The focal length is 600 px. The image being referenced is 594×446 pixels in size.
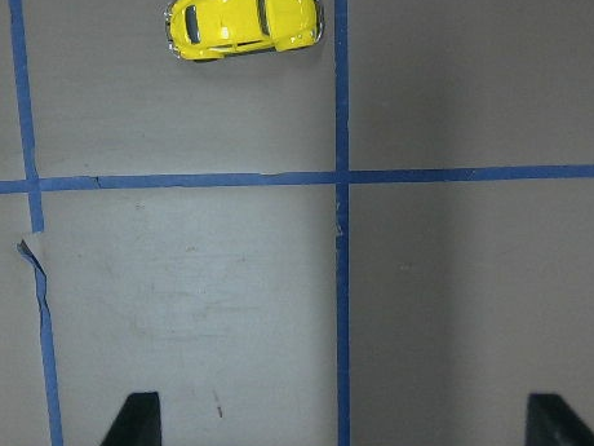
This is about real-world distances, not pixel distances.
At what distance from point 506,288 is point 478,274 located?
26mm

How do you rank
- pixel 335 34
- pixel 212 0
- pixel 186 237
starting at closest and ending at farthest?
pixel 212 0, pixel 335 34, pixel 186 237

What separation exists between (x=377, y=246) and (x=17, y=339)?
30.4 cm

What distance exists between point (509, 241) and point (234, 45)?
26.1 centimetres

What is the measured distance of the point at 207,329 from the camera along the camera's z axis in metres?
0.49

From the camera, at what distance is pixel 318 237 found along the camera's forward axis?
0.47 meters

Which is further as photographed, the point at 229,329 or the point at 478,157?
the point at 229,329

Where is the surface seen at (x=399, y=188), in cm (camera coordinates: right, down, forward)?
(8.0, -2.7, 46.6)

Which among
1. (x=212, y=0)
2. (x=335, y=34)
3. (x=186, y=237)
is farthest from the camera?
(x=186, y=237)

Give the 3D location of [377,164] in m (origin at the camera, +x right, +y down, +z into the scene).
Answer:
(0.063, -0.045, 0.462)

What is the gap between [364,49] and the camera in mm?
443

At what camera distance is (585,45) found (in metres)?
0.44

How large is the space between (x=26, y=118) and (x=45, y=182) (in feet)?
0.17

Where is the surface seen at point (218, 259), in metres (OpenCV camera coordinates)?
(-0.062, 0.029, 0.479)

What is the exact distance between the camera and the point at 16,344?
49.6 centimetres

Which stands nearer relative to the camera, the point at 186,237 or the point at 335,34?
the point at 335,34

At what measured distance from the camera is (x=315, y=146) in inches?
18.08

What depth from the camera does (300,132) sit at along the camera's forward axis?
45.7 centimetres

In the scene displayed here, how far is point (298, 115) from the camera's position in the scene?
45.4 centimetres

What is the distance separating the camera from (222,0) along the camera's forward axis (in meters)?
0.41

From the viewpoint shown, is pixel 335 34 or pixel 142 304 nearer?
pixel 335 34

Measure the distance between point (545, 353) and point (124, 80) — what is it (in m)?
0.40

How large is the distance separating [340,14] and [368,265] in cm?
19.5
